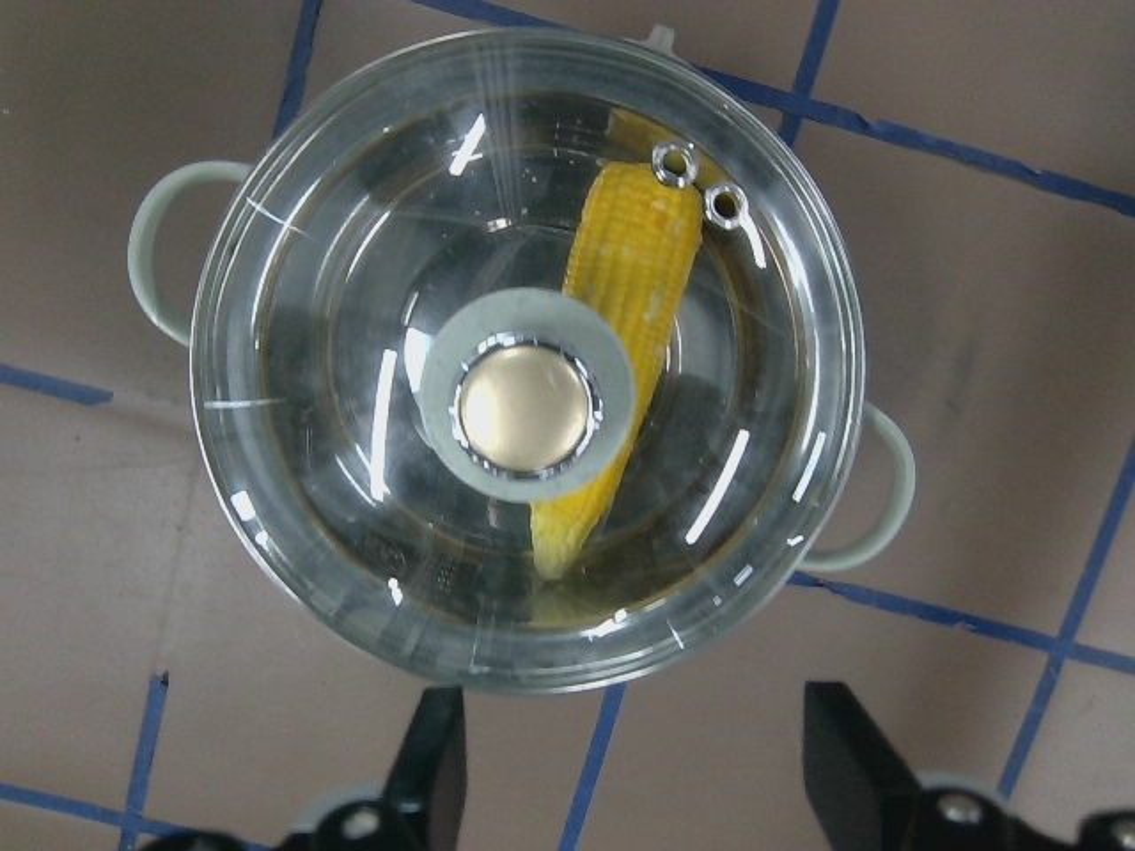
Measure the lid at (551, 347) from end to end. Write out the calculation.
Actual size ≈ 24.2 cm
Opposite edges: (225, 511), (829, 209)
Size in the image = √((829 − 225)² + (511 − 209)²) = 675 px
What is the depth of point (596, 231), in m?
0.332
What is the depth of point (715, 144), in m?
0.296
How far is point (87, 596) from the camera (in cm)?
44.6
